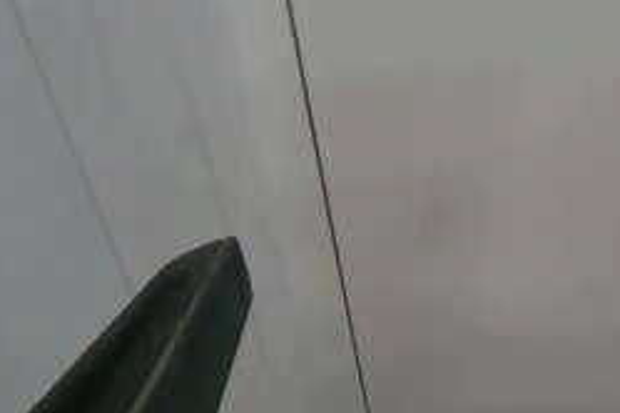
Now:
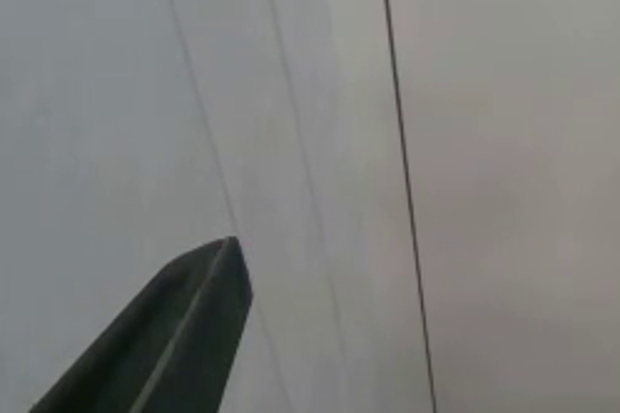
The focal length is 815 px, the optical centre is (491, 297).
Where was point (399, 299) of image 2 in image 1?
[329, 332]
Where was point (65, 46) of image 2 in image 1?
out of view
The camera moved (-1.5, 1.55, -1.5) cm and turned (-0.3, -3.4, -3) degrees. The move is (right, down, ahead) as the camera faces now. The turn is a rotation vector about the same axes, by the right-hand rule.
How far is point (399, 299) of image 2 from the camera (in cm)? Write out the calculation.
Match in image 1: (329, 332)
Lens distortion: small
Without the rotation = (329, 332) rotated by (0.3, 3.4, 3) degrees = (377, 320)
Disparity in x = 377 - 399 = -22 px
Pixels from centre = 377 - 491 = -114 px
Depth = (focal length * move right - pixels from centre * move ahead) / disparity = (815 * (-1.5) - (-114) * (-1.5)) / (-22) = (-1222.5 - 171) / (-22) = -1393.5 / (-22) = 63.3 cm
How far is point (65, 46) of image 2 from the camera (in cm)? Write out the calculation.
Match in image 1: out of view, so can't triangulate
Depth: about 20.3 cm
